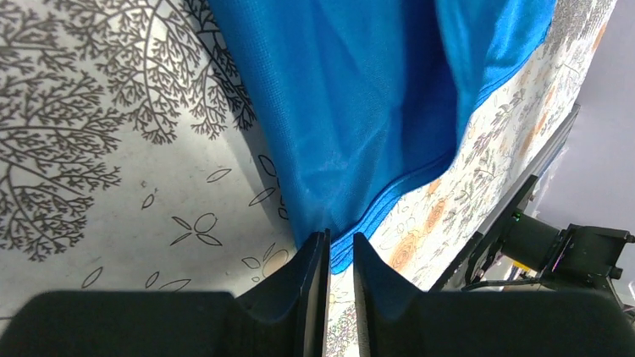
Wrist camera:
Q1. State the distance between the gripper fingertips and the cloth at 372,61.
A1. About 69 mm from the cloth at 372,61.

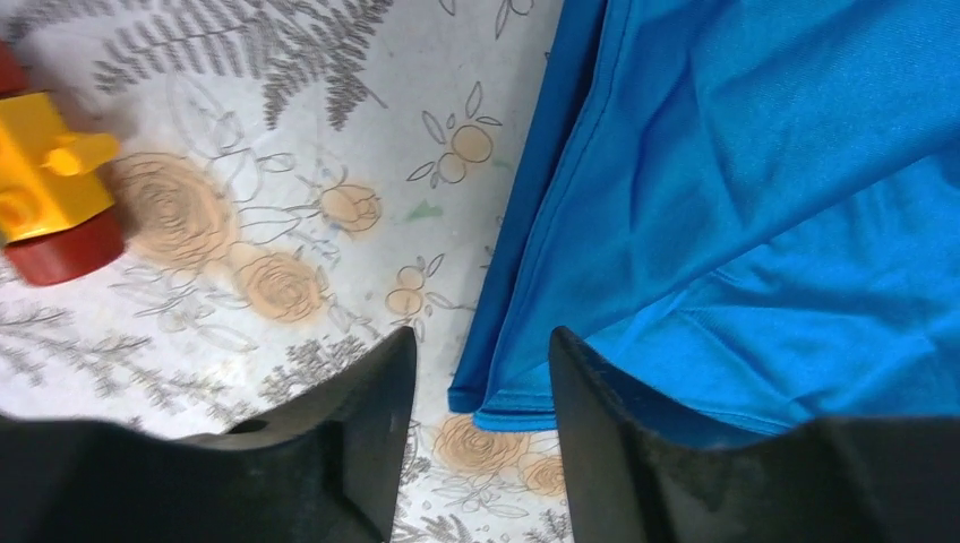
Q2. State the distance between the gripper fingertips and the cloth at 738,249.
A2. About 95 mm from the cloth at 738,249.

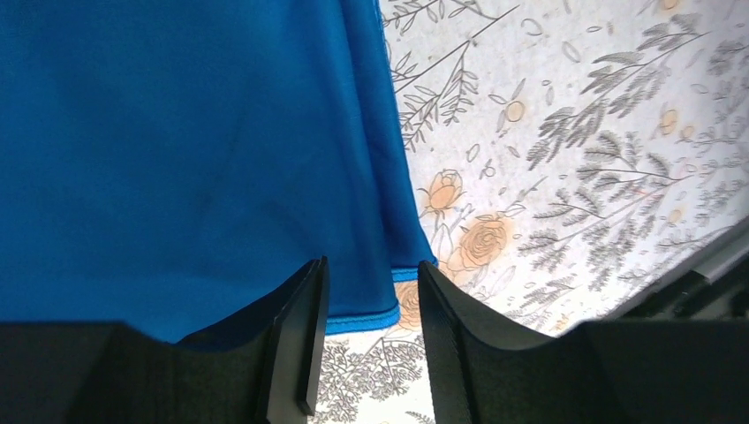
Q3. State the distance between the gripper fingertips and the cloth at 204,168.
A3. About 70 mm from the cloth at 204,168.

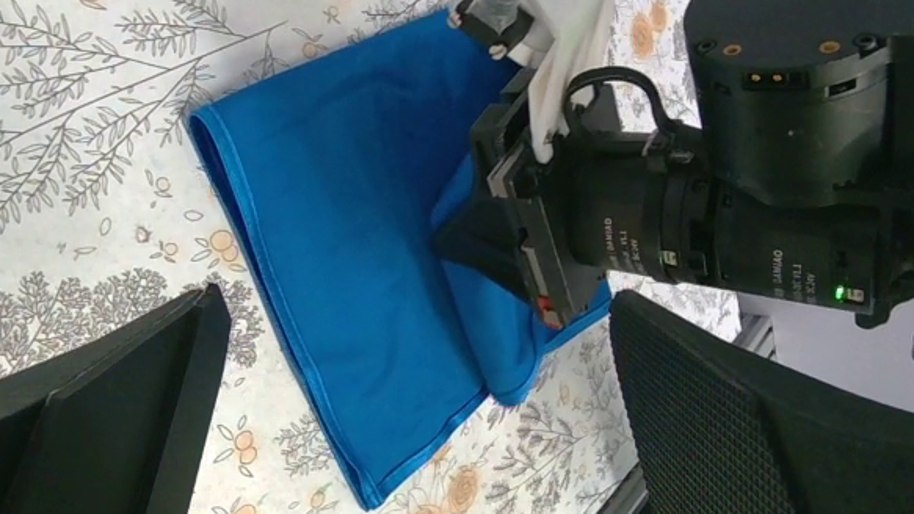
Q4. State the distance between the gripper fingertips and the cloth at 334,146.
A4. About 216 mm from the cloth at 334,146.

